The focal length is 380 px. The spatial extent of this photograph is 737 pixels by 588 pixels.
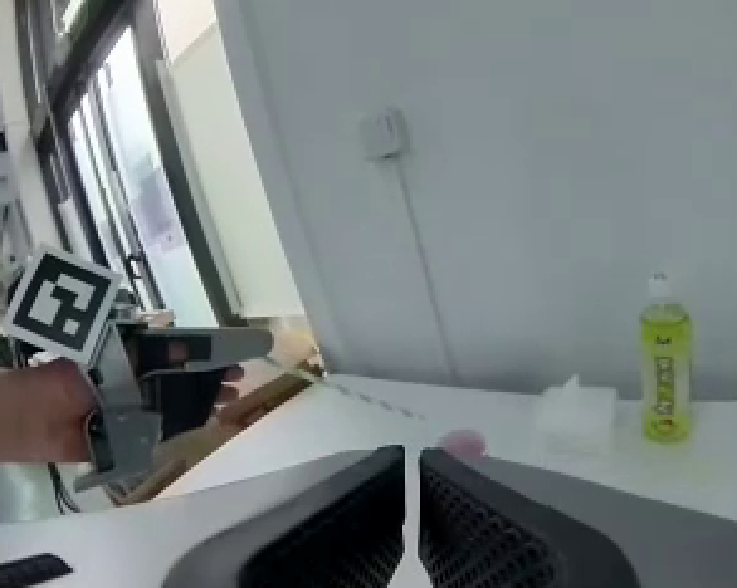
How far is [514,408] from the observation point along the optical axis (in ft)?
1.888

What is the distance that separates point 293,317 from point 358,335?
0.661m

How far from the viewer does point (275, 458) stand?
0.674 metres

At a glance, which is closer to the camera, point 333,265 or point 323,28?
point 323,28

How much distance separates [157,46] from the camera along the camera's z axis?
145.8 cm

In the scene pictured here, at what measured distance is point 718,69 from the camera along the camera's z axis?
34.5 cm

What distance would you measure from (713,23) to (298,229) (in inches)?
34.76

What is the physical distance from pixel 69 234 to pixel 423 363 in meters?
3.558

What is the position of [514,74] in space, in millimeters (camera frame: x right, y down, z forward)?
(227, -349, 517)

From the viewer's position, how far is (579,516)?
0.062 m

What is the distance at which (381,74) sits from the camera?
645 mm

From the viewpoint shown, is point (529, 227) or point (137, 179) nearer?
point (529, 227)

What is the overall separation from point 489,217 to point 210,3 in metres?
1.444

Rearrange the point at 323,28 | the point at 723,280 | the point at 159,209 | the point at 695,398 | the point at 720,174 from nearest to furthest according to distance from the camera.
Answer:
the point at 720,174
the point at 723,280
the point at 695,398
the point at 323,28
the point at 159,209

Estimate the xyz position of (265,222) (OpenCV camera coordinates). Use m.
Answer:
(-0.387, -0.262, 1.392)

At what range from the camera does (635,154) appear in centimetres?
46.1

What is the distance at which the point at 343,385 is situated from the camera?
34.39 inches

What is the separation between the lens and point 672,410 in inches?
14.08

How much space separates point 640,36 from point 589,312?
451 millimetres

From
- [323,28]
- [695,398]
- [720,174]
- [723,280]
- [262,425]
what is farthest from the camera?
[262,425]

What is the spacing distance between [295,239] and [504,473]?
864 mm

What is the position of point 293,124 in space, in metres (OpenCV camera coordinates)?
(-0.174, -0.375, 0.799)

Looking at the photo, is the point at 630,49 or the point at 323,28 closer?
the point at 630,49
